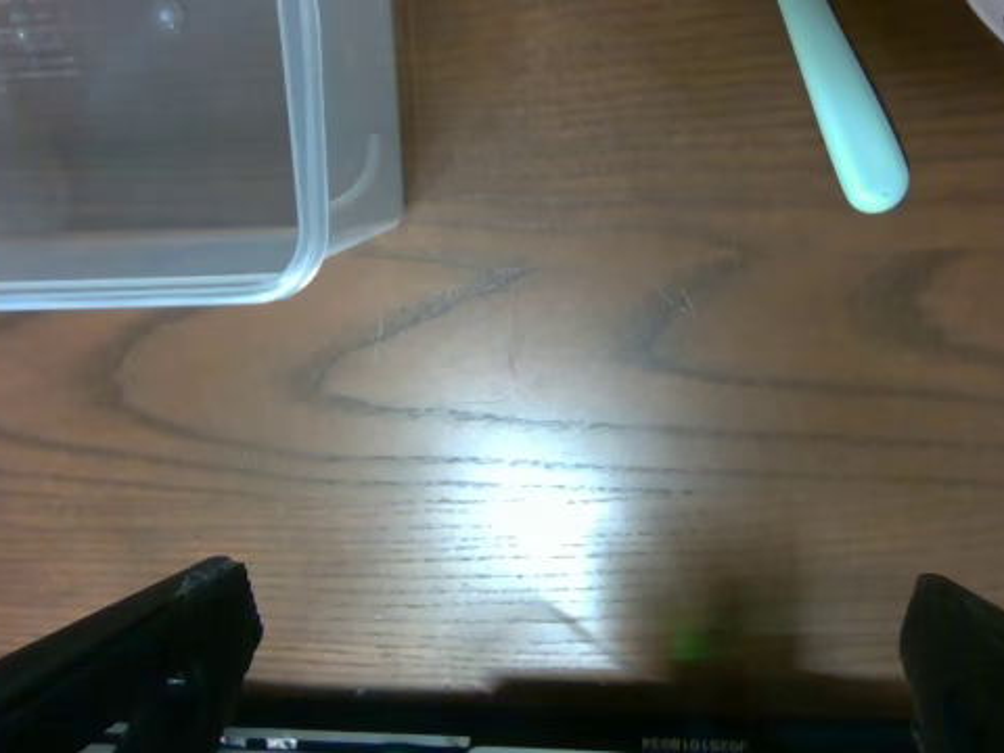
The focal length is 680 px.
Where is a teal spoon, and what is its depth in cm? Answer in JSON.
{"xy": [860, 143], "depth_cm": 23.1}
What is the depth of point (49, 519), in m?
0.319
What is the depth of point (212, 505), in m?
0.307
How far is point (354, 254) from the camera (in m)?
0.267
